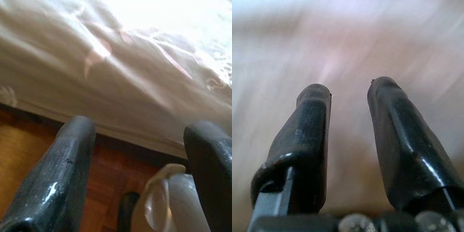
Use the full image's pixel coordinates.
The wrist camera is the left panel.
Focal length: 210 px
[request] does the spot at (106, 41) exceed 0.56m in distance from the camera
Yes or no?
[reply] No
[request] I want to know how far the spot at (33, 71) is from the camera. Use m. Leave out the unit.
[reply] 0.285
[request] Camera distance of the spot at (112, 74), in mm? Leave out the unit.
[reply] 254
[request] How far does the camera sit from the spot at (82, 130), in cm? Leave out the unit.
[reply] 8.0
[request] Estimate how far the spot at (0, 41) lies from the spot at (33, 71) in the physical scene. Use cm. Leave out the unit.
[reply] 5.3
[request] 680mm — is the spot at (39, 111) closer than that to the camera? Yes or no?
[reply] Yes
